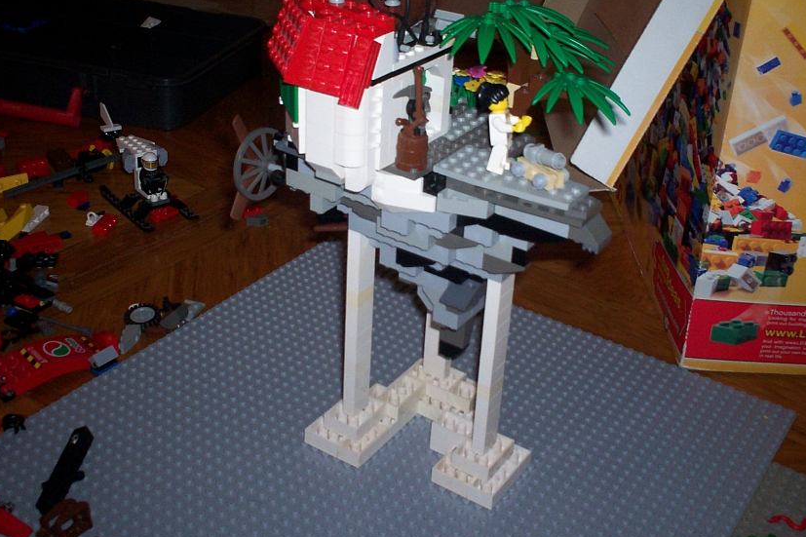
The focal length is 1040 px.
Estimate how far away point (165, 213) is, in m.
0.87
